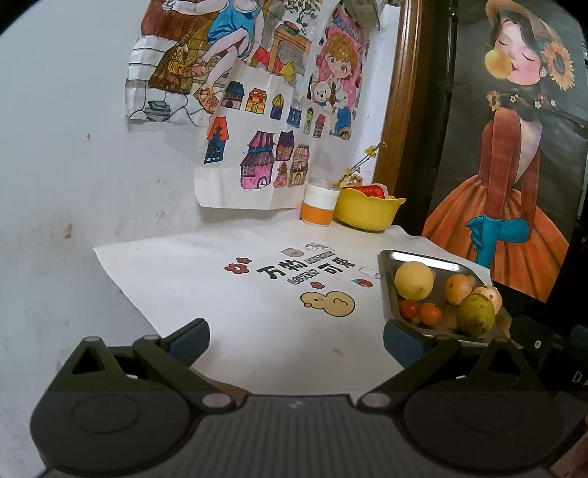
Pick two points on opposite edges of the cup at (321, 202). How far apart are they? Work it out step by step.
Real size ≈ 7.9 cm
Edge pixels: (303, 198), (335, 206)
Apparent size = √((335 − 303)² + (206 − 198)²) = 33 px
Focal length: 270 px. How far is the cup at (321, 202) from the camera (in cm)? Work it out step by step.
Depth = focal length × real size ÷ apparent size = 270 × 7.9 ÷ 33 = 64.6 cm
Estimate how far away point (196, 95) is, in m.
0.34
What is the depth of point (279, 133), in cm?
49.6
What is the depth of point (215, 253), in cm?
38.3
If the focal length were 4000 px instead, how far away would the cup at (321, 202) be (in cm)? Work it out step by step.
Depth = focal length × real size ÷ apparent size = 4000 × 7.9 ÷ 33 = 957.6 cm
